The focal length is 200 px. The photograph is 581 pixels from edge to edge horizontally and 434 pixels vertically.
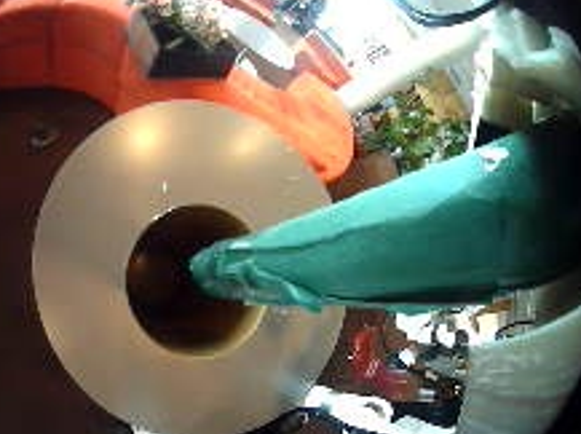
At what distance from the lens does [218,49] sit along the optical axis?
659 mm

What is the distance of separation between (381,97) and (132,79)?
132.03 inches

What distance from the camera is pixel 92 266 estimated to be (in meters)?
0.23

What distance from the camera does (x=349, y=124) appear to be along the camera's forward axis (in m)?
2.46

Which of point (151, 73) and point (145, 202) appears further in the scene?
point (151, 73)

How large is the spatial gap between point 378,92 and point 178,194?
3.40 metres

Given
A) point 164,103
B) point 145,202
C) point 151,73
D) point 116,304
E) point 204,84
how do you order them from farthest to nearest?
point 204,84
point 151,73
point 164,103
point 145,202
point 116,304

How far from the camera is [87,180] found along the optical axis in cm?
24.5

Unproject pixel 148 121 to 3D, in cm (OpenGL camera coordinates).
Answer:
(-31.5, 21.8, -35.6)

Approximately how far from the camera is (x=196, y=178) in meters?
0.42

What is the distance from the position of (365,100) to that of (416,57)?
3.539 ft

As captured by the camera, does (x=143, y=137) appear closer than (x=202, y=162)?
Yes

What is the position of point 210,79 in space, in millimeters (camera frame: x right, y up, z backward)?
(-320, 582, -686)

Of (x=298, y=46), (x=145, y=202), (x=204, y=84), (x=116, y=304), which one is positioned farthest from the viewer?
(x=298, y=46)

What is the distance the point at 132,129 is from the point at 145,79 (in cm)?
36.8

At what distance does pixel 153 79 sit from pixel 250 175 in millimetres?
497

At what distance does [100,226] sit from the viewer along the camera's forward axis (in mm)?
253

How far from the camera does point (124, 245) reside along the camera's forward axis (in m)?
0.28

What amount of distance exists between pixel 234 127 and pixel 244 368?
25.00 inches

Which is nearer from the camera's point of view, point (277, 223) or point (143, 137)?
point (143, 137)

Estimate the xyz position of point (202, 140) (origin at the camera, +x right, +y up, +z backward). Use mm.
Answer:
(-218, 194, -451)

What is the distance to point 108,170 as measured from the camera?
27.8 cm

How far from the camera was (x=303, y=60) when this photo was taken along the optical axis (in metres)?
2.71
